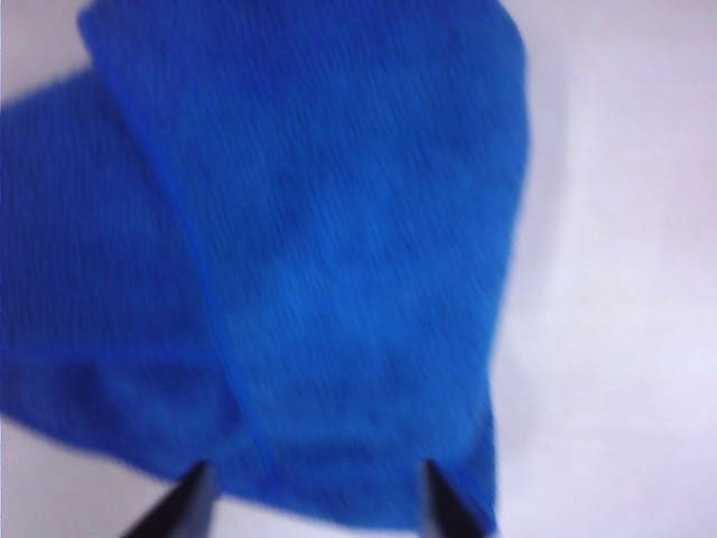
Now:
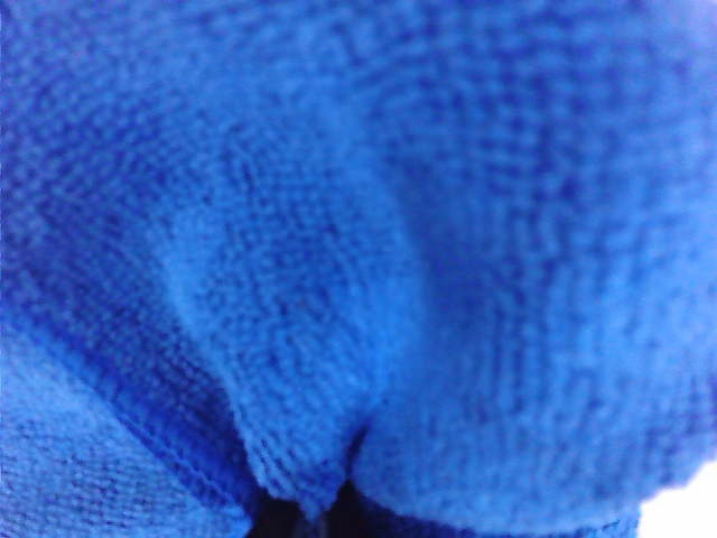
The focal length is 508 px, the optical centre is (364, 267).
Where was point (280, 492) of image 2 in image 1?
moved
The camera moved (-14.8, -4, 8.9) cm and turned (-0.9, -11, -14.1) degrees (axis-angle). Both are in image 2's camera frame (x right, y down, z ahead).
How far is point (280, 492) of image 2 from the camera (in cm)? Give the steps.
Same point in image 1: it moved, so can't triangulate
Estimated depth ≈ 8.3 cm
